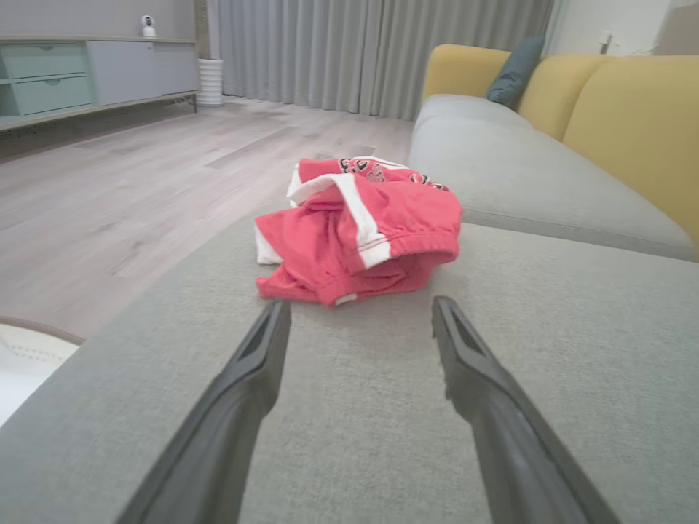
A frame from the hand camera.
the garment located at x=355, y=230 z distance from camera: 26 cm
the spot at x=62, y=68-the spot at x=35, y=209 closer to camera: the spot at x=35, y=209
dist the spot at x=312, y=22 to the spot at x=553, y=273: 387 cm
